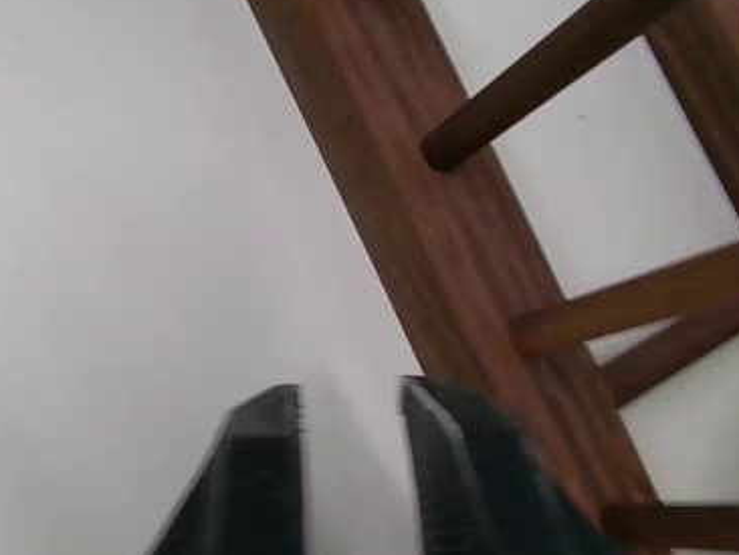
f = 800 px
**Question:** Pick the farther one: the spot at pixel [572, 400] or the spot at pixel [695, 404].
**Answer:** The spot at pixel [695, 404].

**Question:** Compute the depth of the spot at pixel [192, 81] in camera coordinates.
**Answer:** Approximately 15.1 cm.

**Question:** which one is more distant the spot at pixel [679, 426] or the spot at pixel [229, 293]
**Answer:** The spot at pixel [679, 426].

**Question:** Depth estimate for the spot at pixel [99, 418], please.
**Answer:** Approximately 12.5 cm.

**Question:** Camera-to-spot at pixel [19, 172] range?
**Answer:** Approximately 13.1 cm.

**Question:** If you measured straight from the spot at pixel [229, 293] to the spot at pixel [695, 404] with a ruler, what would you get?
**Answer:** Approximately 10.4 cm.

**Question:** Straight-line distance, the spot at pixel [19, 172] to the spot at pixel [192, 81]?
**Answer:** Approximately 3.8 cm.

